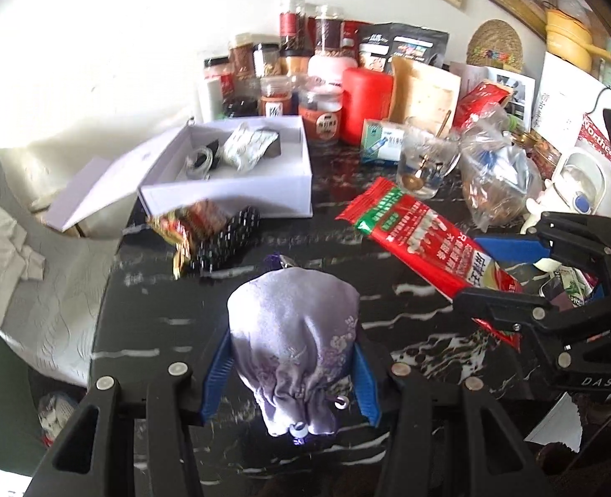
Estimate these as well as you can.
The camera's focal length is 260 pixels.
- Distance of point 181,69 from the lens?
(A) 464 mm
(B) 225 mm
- A
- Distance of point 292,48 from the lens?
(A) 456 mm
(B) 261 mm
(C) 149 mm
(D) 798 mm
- A
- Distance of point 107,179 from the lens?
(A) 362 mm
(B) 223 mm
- A
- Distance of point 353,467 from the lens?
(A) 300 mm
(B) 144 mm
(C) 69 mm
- B
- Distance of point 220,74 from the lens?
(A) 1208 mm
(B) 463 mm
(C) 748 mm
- B
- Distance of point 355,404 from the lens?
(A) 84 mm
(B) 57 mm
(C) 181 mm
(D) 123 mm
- C
